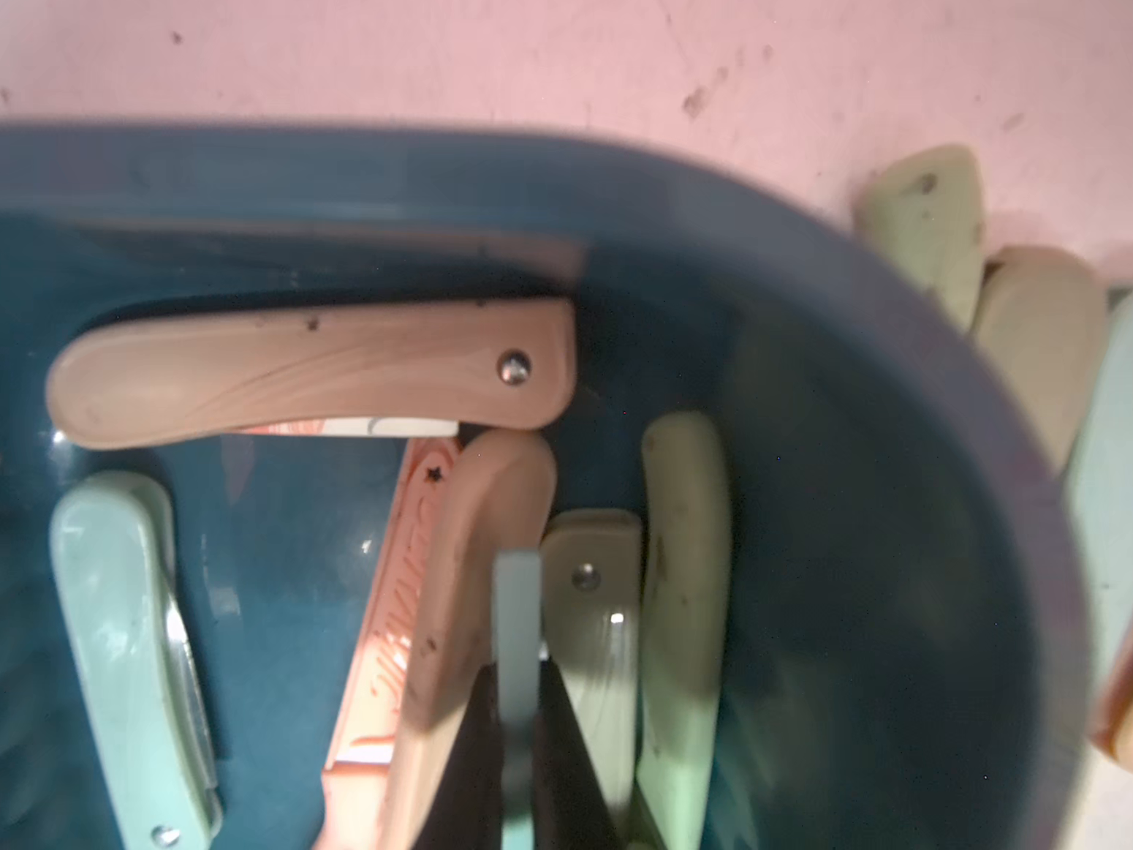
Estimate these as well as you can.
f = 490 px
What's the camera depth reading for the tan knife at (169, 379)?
90 millimetres
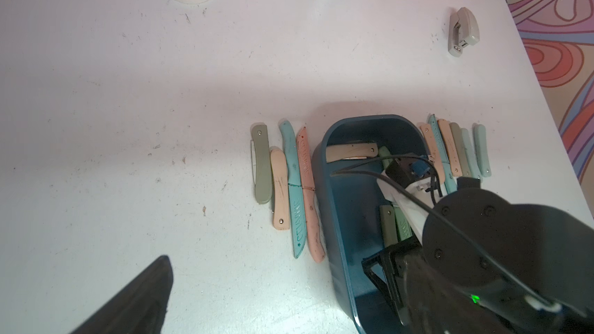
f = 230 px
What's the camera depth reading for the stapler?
478 millimetres
